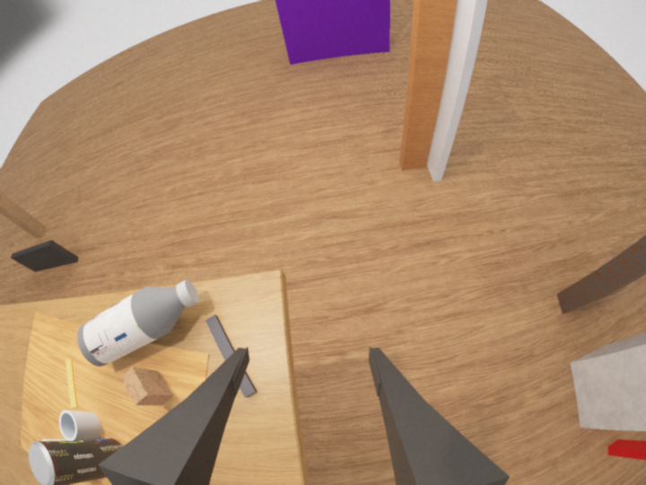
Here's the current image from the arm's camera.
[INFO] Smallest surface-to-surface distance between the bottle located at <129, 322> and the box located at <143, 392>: 2.9 cm
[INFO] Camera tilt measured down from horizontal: 63 deg
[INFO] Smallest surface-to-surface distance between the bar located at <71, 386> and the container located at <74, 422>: 2.3 cm
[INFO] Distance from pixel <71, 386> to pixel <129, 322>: 21.1 cm
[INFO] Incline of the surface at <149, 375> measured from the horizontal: 90 deg
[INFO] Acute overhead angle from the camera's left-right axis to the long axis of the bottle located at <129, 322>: 27 deg
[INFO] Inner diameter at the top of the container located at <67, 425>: 3.7 cm
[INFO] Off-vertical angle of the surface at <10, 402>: 90 deg
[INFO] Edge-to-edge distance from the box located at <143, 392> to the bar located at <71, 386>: 16.0 cm
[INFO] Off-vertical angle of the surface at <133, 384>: 90 deg
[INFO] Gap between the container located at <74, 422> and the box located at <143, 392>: 11.8 cm
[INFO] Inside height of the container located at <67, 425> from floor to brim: 4.7 cm
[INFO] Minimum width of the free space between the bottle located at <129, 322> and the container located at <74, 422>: 8.0 cm
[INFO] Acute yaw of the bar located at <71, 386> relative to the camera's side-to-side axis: 70 deg
